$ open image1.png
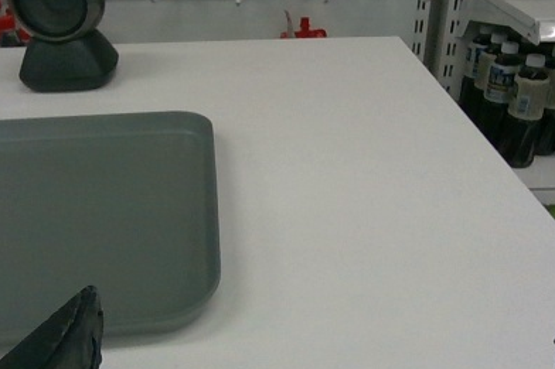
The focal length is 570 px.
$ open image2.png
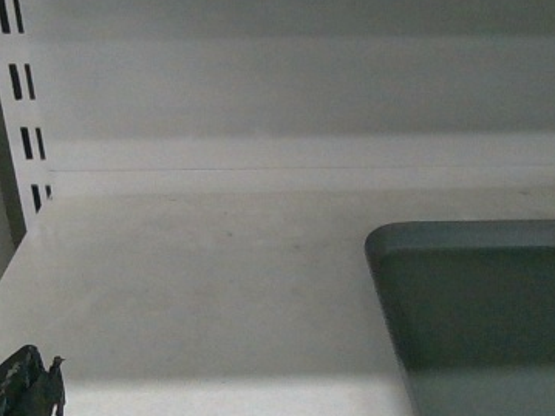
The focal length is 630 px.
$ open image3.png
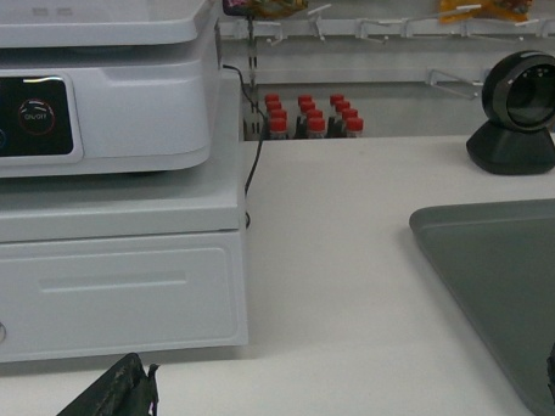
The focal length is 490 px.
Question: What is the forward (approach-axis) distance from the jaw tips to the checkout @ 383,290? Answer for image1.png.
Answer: about 18.1 centimetres

